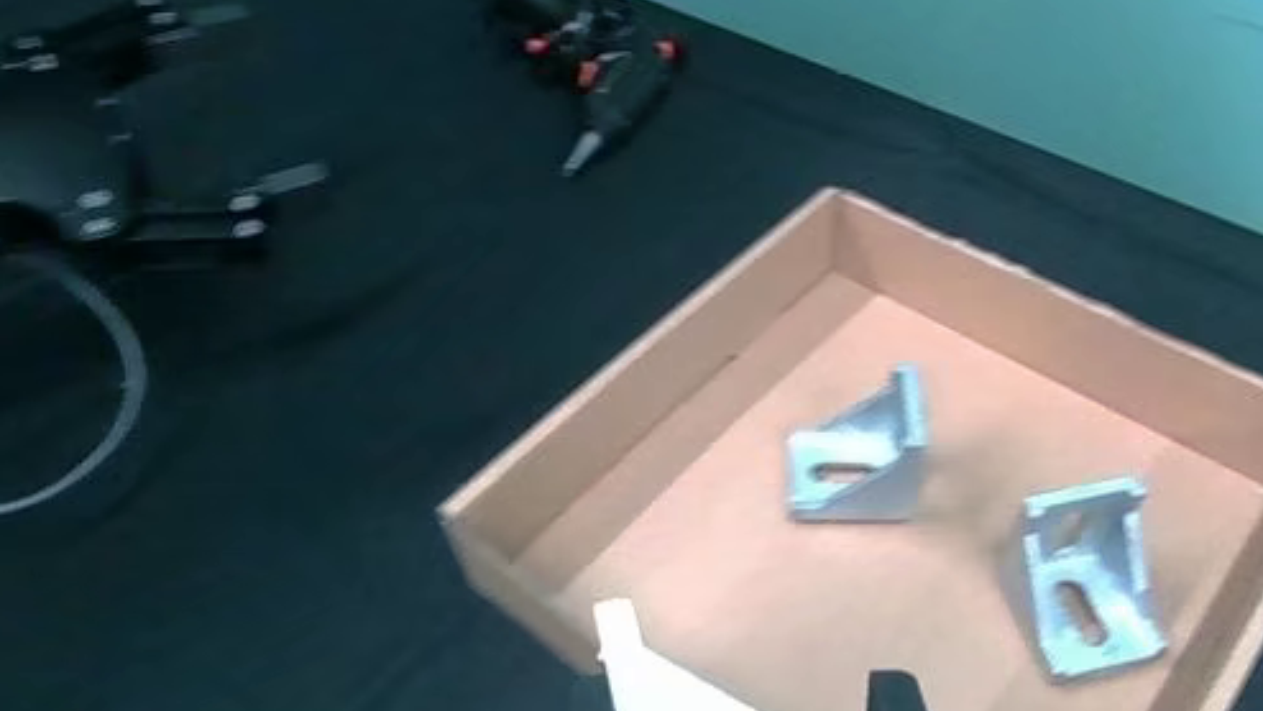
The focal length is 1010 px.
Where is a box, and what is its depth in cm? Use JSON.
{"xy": [640, 494], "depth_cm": 34.6}
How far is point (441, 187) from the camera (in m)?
0.474
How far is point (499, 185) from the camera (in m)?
0.472
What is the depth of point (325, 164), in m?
0.491
